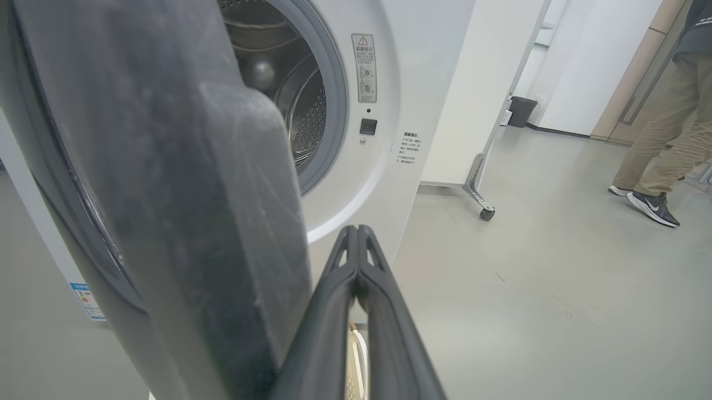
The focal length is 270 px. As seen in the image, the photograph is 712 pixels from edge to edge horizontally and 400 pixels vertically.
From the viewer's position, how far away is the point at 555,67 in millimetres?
2897

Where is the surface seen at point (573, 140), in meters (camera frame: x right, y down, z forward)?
(2.315, -0.559, 2.850)

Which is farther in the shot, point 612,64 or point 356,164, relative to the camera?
point 612,64

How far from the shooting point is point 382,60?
0.341m

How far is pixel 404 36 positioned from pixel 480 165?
3.418 feet

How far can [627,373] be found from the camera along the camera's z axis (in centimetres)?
63.5

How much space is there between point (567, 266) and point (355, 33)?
3.593 feet

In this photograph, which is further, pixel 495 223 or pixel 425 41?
pixel 495 223

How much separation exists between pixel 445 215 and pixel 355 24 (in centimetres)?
94.9

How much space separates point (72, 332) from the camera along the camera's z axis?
0.512 metres

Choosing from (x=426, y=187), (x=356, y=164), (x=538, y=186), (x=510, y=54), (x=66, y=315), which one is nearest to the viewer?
(x=356, y=164)

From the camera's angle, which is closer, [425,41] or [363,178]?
[425,41]

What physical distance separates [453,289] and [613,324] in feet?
1.575

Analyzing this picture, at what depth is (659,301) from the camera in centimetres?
87.8

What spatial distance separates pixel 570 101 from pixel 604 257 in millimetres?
2630

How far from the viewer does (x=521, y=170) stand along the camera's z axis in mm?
1783

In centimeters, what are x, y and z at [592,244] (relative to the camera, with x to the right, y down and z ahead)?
(99.8, 21.4, 112.6)

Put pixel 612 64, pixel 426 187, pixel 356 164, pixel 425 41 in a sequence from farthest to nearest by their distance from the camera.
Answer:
pixel 612 64 → pixel 426 187 → pixel 356 164 → pixel 425 41

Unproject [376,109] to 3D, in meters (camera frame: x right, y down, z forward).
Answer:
(0.030, -0.114, 0.376)

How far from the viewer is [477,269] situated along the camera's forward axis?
88.3cm

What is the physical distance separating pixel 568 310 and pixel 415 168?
75.6 cm

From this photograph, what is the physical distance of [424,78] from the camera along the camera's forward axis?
1.135 feet

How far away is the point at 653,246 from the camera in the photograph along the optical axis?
118.5 centimetres
